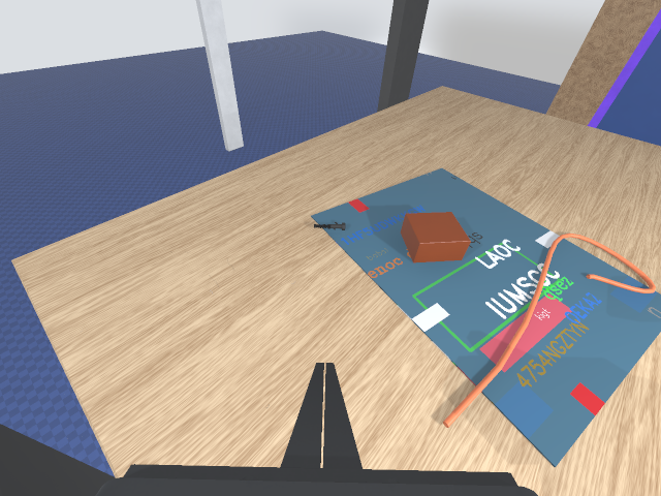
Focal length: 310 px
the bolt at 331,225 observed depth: 40.5 cm
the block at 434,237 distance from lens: 35.9 cm
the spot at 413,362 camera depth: 28.3 cm
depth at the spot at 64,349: 27.6 cm
